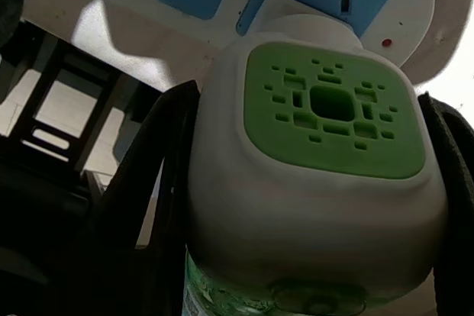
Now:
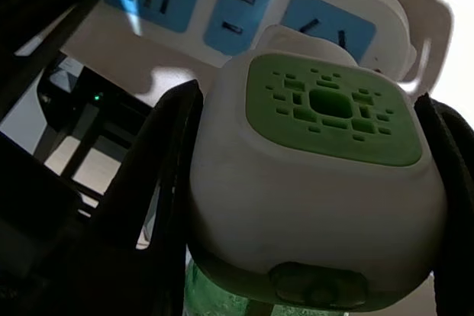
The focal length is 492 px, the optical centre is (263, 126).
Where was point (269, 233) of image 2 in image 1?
moved
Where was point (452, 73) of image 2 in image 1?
out of view
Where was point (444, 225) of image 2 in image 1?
on the gripper
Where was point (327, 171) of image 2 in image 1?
on the gripper
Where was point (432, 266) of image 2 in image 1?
on the gripper
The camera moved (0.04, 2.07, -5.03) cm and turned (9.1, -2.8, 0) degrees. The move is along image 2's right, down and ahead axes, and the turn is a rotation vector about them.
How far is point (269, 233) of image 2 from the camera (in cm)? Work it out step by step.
Same point in image 1: it moved, so can't triangulate
Depth by eye ≈ 7.9 cm
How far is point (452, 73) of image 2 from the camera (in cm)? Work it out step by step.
Same point in image 1: out of view, so can't triangulate
Depth by eye ≈ 21.8 cm
